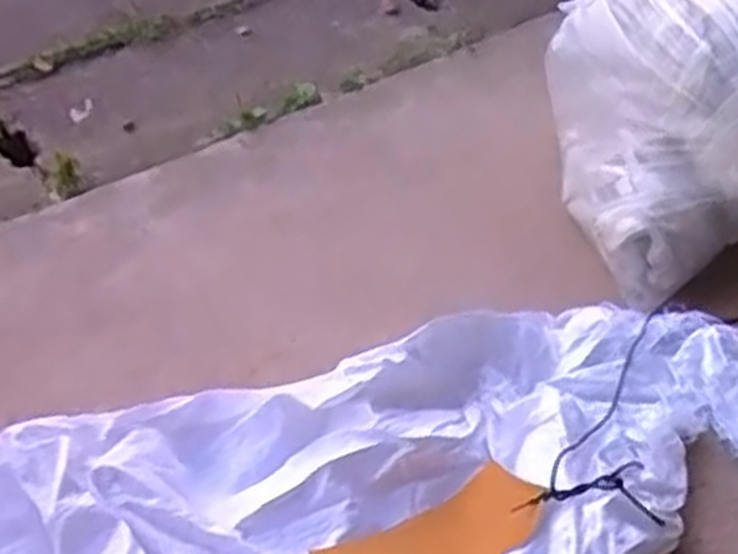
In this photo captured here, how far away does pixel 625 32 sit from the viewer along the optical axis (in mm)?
1236

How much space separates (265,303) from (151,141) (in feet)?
1.828

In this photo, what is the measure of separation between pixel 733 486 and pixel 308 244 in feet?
2.002

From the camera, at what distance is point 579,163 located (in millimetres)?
1334

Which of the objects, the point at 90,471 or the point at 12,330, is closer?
the point at 90,471

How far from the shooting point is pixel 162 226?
1.459 m

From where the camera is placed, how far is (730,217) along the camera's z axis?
114.4 cm

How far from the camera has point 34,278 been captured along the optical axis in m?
1.328

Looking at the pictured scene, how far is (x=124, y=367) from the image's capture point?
117.4 cm

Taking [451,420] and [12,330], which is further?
[12,330]

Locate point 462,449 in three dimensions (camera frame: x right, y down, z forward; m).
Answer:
(0.094, 0.173, 1.003)

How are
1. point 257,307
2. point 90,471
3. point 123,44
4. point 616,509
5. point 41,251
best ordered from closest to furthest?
point 616,509 < point 90,471 < point 257,307 < point 41,251 < point 123,44

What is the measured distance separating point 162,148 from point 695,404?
963 millimetres

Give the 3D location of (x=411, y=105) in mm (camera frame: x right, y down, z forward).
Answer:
(68, -276, 1601)

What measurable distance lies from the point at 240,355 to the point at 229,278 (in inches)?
6.35

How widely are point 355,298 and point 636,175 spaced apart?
383 mm

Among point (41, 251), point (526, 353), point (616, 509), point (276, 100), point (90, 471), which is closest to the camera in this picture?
point (616, 509)

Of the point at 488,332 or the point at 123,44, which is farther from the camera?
the point at 123,44

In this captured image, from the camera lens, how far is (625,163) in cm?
123.6

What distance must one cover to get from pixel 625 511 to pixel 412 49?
42.83 inches

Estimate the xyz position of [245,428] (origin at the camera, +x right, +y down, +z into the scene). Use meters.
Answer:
(-0.126, 0.155, 1.047)

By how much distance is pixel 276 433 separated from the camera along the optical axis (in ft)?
3.404

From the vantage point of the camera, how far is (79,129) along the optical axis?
167.8cm
